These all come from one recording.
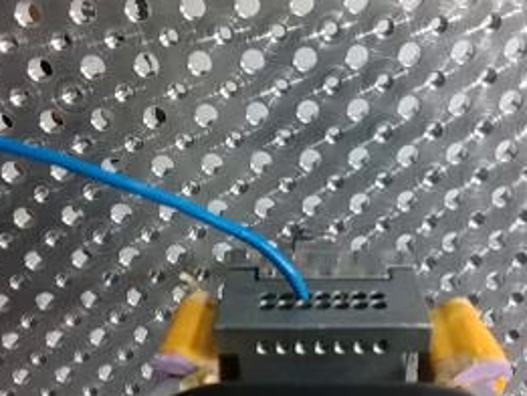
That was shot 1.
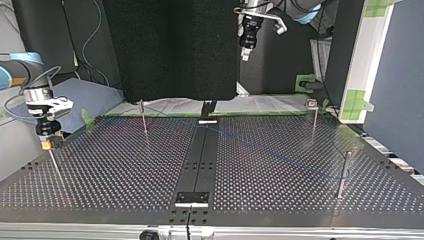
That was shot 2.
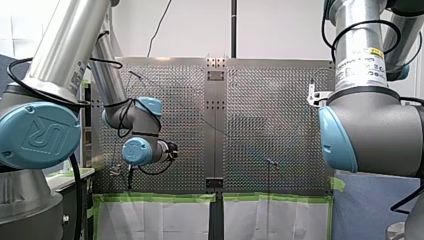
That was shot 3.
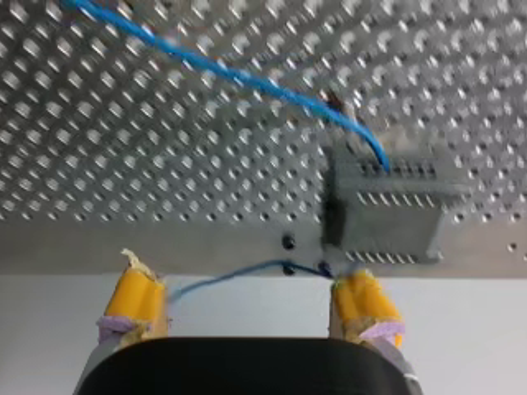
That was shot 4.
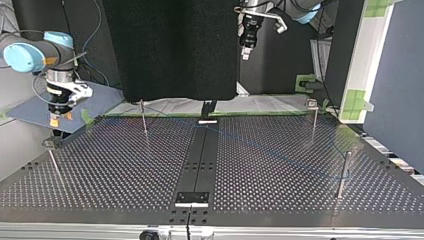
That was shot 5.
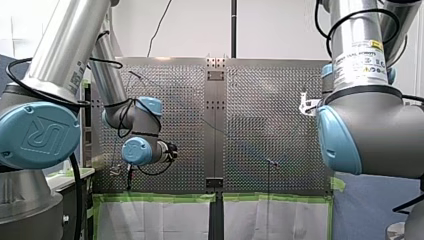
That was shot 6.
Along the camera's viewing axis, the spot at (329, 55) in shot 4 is 0.287 m out.
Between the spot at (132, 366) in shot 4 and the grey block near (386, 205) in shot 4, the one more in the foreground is the spot at (132, 366) in shot 4.
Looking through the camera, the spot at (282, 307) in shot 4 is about 0.733 m away.
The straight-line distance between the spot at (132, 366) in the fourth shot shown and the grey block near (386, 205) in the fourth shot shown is 0.123 m.
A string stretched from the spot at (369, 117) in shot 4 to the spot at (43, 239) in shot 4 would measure 0.266 m.
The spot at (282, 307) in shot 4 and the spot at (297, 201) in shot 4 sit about 0.406 m from each other.
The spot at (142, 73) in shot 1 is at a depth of 0.240 m.
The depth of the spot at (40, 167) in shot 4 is 0.341 m.
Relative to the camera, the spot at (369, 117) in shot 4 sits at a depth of 0.314 m.
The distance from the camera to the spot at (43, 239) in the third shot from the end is 0.389 m.
